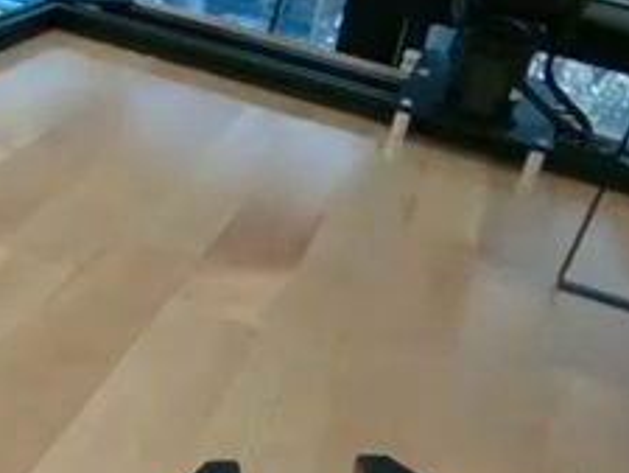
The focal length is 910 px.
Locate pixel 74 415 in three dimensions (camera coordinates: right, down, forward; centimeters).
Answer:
(-9.4, 6.9, 33.9)

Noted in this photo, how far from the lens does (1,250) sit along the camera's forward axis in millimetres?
436

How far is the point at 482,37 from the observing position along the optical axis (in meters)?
0.726

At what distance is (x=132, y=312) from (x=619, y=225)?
1.303 feet

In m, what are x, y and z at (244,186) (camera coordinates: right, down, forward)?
(-0.046, -0.031, 0.579)

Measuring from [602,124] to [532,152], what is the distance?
0.100 metres

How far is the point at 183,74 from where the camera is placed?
2.480 ft

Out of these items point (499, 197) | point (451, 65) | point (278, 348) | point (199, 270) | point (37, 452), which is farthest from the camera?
point (451, 65)

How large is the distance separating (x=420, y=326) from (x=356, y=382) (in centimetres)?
7.3

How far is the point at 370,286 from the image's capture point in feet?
1.635

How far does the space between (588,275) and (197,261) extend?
10.01 inches

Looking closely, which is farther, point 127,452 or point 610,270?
point 610,270

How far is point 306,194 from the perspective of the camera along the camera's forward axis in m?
0.593

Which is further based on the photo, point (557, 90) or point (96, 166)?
point (557, 90)

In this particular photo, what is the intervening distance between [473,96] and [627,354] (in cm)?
29.5

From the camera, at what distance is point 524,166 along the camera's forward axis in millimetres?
743

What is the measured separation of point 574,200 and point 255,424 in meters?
0.412

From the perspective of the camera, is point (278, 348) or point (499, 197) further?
point (499, 197)

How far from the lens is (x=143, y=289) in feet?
1.428

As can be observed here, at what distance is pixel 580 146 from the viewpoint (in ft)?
2.442

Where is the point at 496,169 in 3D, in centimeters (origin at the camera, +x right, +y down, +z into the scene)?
(13.6, -4.9, 72.7)

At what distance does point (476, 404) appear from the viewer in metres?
0.421

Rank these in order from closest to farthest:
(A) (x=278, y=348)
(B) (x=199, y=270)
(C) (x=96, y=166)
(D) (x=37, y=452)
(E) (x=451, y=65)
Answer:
1. (D) (x=37, y=452)
2. (A) (x=278, y=348)
3. (B) (x=199, y=270)
4. (C) (x=96, y=166)
5. (E) (x=451, y=65)
